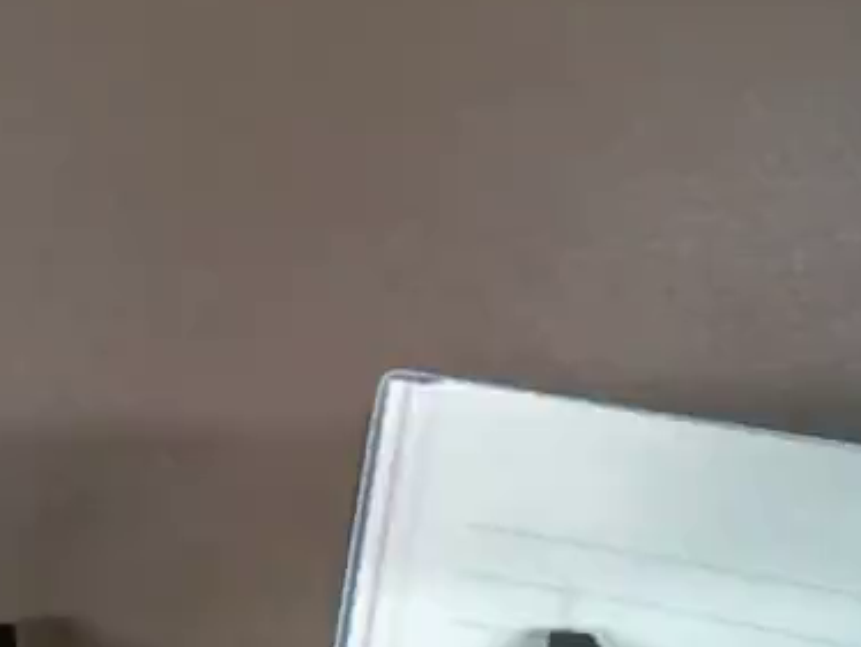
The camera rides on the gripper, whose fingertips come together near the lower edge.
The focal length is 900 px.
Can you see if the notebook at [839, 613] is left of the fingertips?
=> No.
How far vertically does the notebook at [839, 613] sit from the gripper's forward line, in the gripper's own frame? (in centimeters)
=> up by 1.1
